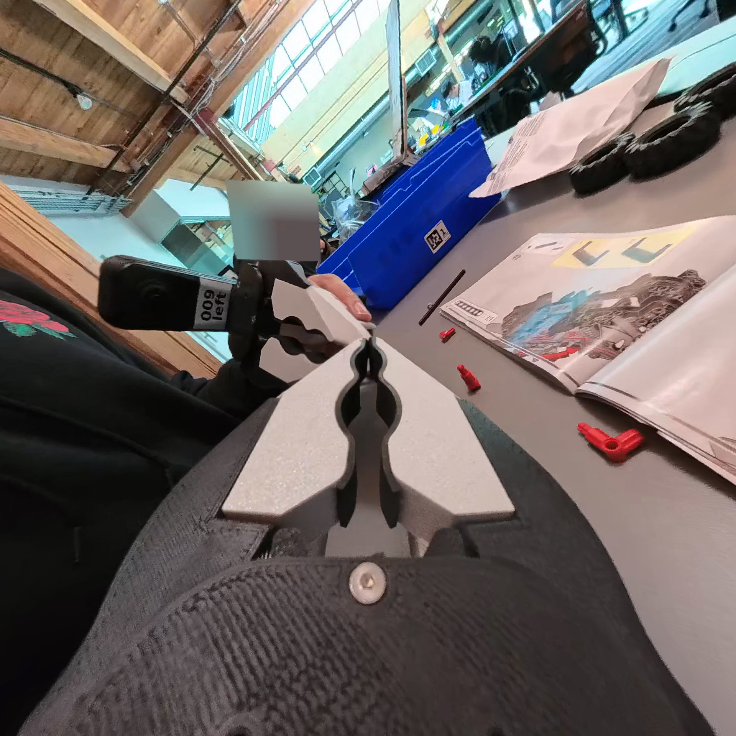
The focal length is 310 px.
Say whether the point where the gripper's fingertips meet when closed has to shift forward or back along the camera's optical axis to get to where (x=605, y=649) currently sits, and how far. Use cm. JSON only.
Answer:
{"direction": "back", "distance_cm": 11.0}

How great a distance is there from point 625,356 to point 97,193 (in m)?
5.65

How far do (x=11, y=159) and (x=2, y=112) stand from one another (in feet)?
1.50

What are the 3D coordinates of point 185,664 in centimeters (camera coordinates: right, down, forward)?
(-2.4, 4.0, 4.1)

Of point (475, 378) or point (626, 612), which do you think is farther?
point (475, 378)

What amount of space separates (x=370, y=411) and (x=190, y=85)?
18.981 ft

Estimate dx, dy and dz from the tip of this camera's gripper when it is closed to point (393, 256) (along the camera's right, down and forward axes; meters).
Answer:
(0.037, -0.147, 0.294)

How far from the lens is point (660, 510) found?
0.373 feet

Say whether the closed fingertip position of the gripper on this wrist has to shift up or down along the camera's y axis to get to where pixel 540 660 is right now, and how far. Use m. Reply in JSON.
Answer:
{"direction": "down", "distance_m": 0.054}

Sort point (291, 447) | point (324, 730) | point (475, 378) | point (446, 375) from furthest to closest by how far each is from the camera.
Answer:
1. point (446, 375)
2. point (475, 378)
3. point (291, 447)
4. point (324, 730)

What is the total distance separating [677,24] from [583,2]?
1.39 metres

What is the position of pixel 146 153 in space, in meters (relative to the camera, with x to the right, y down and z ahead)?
(-3.109, -3.007, 4.330)

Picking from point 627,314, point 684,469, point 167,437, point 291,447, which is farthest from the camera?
point 167,437

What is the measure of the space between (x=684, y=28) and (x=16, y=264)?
484.2cm

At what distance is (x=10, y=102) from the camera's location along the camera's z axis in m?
2.83

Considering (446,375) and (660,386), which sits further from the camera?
(446,375)

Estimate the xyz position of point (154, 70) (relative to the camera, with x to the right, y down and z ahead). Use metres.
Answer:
(-2.281, -3.178, 3.301)

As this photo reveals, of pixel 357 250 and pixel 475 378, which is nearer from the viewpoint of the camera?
pixel 475 378

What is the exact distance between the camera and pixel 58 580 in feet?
0.54

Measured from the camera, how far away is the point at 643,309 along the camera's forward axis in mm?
167

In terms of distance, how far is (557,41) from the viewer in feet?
8.22

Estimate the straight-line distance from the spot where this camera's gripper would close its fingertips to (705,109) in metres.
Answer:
0.33

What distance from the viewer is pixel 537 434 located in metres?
0.17

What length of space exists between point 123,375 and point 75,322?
0.333 feet

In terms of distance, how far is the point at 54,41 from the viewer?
2.69 metres

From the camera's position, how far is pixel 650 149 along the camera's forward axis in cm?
25.2

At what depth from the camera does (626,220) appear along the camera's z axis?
0.25m
